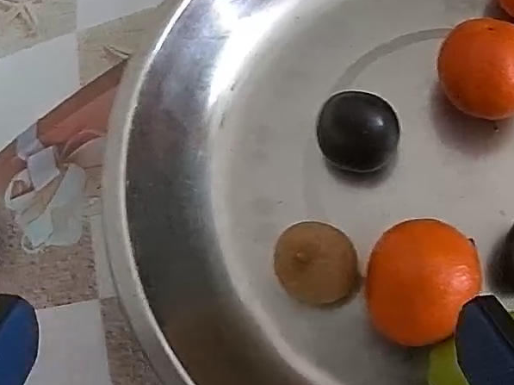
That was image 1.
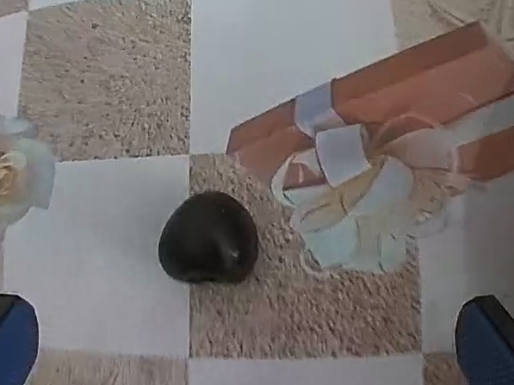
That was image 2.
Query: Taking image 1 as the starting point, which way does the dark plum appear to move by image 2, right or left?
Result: left
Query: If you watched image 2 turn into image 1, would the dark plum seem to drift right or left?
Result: right
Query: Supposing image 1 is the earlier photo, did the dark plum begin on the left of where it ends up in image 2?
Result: no
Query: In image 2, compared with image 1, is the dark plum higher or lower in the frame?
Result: lower
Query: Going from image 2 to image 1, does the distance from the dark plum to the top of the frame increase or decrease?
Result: decrease
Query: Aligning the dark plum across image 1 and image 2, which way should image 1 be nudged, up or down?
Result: down
